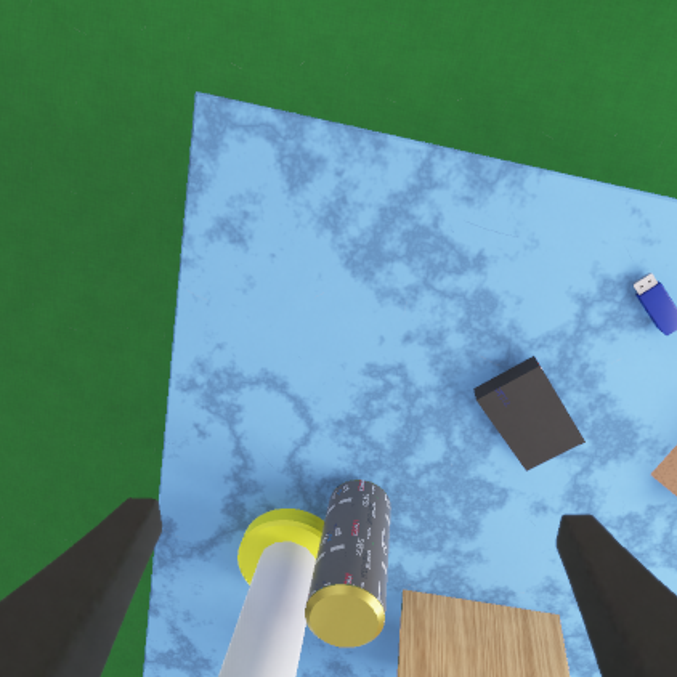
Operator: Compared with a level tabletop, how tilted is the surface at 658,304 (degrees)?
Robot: 0°
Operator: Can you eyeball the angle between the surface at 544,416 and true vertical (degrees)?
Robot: 76°
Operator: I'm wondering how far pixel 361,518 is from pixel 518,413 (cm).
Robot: 14.3 centimetres
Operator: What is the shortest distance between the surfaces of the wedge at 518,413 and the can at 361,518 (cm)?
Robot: 10.8 centimetres
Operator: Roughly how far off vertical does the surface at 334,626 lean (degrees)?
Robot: 90°
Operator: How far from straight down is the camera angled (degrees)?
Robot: 20°
